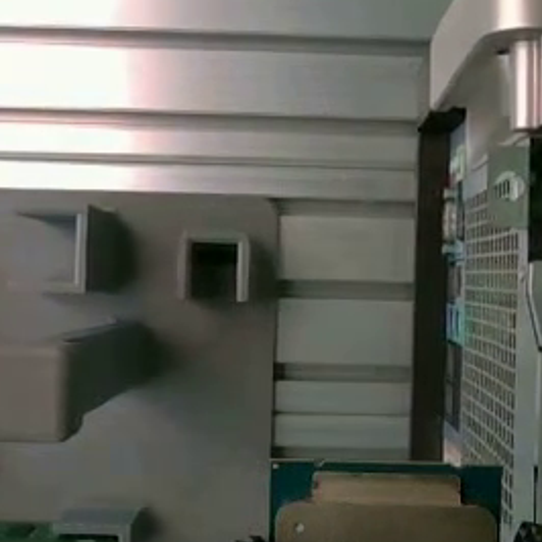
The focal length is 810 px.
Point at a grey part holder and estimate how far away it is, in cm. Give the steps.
Position in the image: (37, 388)
Edge pixels: (57, 340), (73, 432)
Span in the image = sqrt((73 - 57)^2 + (432 - 340)^2) = 93 px
Physical span: about 2.9 cm
Depth = focal length * physical span / span in the image = 810 * 2.9 / 93 = 25.3 cm
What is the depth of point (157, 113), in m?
0.391
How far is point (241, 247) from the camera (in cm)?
34.5
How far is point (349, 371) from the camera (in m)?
0.391
